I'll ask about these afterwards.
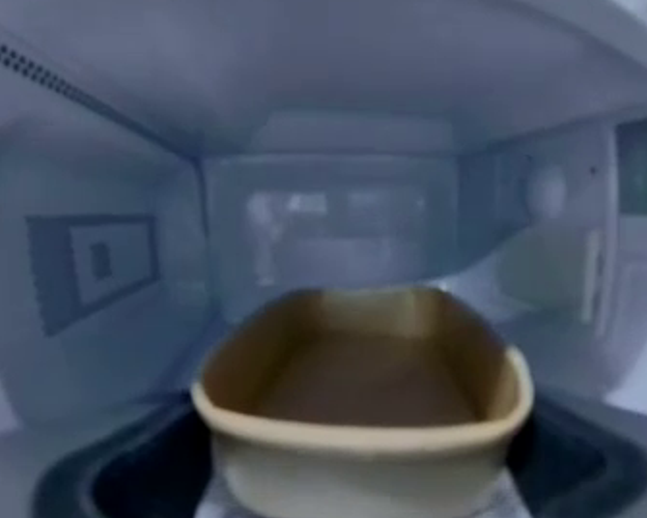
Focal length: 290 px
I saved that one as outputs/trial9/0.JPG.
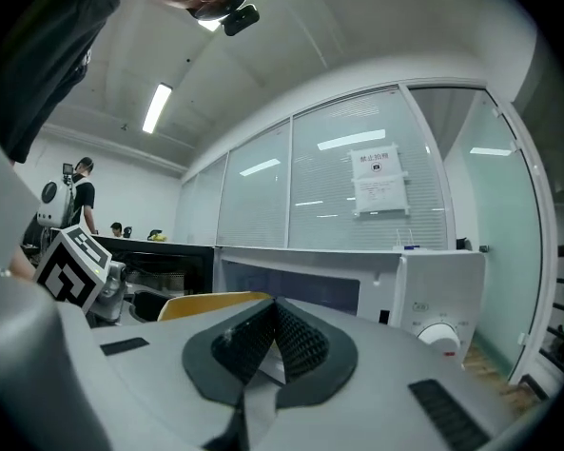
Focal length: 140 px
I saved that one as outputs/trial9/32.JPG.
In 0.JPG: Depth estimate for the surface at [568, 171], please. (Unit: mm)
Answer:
158 millimeters
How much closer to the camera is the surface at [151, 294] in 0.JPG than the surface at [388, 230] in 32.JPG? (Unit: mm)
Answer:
527 millimeters
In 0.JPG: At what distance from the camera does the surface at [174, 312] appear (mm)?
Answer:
240 millimeters
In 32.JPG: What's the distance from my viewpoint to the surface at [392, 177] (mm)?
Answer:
756 millimeters
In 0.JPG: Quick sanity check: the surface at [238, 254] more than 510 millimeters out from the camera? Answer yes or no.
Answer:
no
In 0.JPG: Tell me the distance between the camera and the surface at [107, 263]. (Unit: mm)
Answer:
164 millimeters
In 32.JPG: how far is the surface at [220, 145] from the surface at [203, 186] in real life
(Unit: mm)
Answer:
766 millimeters
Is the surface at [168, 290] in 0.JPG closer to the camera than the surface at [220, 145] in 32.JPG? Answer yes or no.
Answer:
yes
